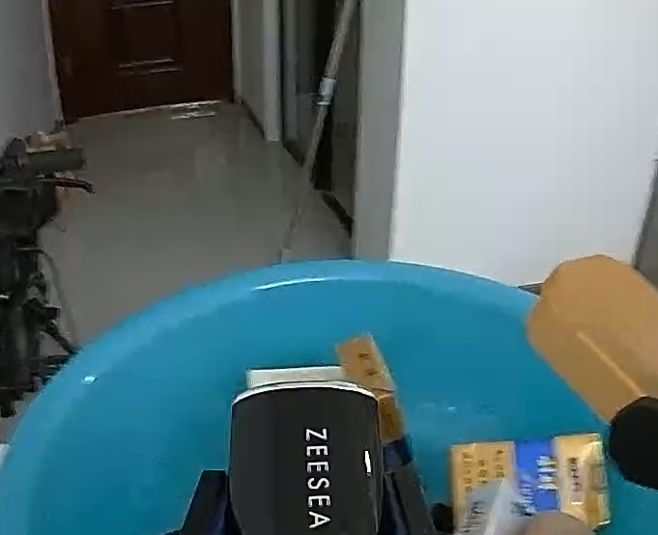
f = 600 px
| pixel [585, 37]-pixel [629, 408] closer to camera | pixel [629, 408] |
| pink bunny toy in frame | N. |
| d_depth(pixel [617, 65], pixel [150, 486]) (feet) | 4 |
| closer to viewer the black ZEESEA box at [305, 490] vs pixel [56, 30] | black ZEESEA box at [305, 490] |
| pixel of the round blue plastic basin | [78, 456] |
